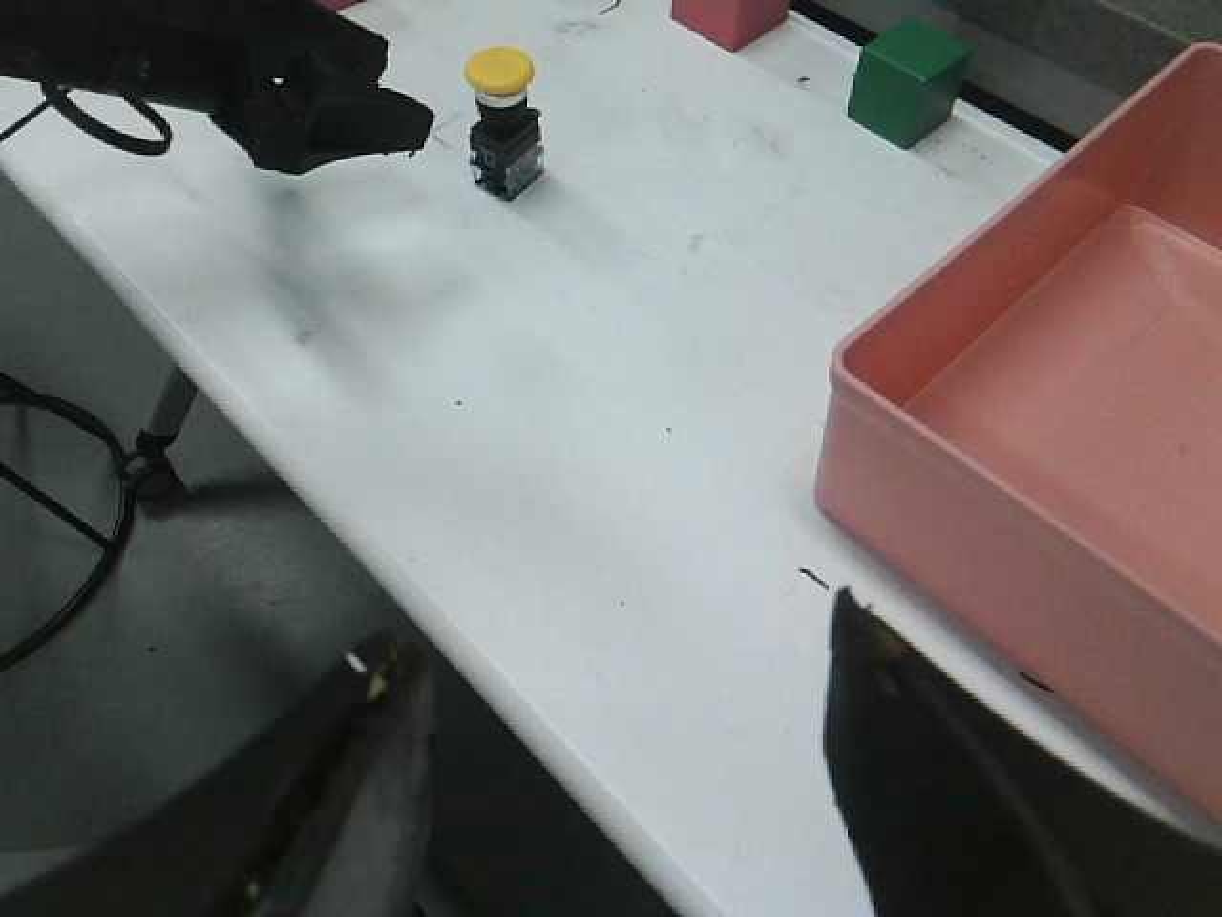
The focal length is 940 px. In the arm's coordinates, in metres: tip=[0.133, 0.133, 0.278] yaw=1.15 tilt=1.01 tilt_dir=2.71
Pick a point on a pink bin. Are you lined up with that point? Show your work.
Pink bin: pixel (1024, 438)
Where the gripper would land, going straight down: below the picture
Offset right in the picture ≈ 0.202 m
Offset up in the picture ≈ 0.229 m
Picture right, in the arm's axes = (cos(yaw), sin(yaw)) = (cos(1.15), sin(1.15)) = (0.408, 0.913)
Picture up, in the arm's axes = (-sin(yaw), cos(yaw)) = (-0.913, 0.408)
Move = offset right × picture right + offset up × picture up = 0.202 × (0.408, 0.913) + 0.229 × (-0.913, 0.408) = (-0.127, 0.278) m
Target = tip + move = (0.133, 0.133) + (-0.127, 0.278) = (0.006, 0.411) m
Length of the move = √((-0.127)² + 0.278²) = 0.306 m
Lined up (within 0.02 m)? 0.306 ≥ 0.02, so no
